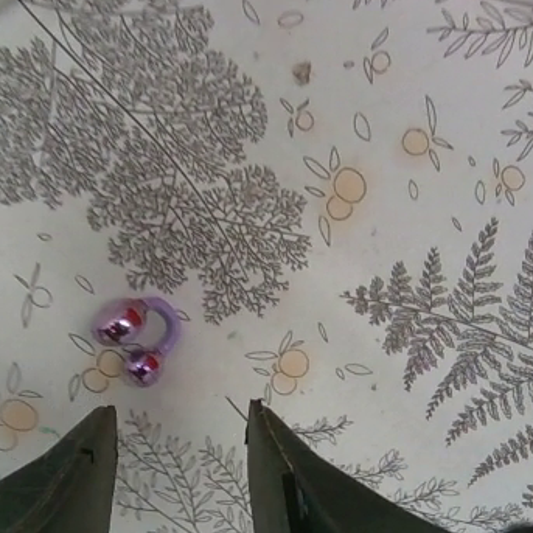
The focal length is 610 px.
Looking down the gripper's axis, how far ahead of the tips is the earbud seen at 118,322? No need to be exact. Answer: 5 centimetres
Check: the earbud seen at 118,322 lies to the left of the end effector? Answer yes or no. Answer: Yes
